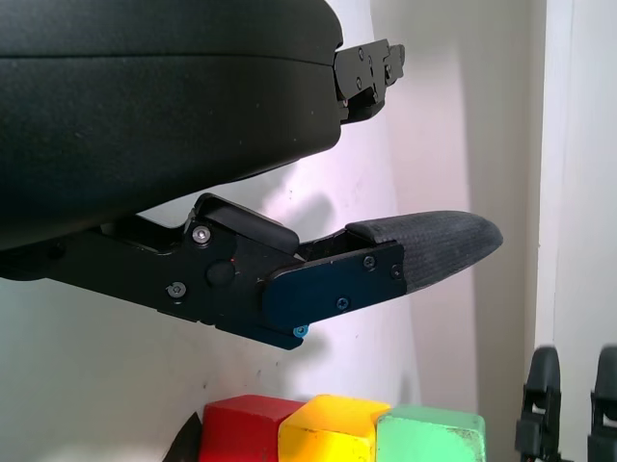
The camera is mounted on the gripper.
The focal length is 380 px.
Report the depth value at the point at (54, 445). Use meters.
The point at (54, 445) sits about 0.146 meters away.
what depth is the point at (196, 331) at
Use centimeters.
Roughly 21.8 centimeters from the viewpoint.
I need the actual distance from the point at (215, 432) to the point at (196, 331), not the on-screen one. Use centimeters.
About 5.8 centimeters, straight-line.
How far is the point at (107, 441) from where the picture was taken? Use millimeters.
I'd estimate 164 millimeters.
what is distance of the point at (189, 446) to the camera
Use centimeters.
Around 20.7 centimeters.
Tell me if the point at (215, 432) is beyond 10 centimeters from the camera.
Yes.
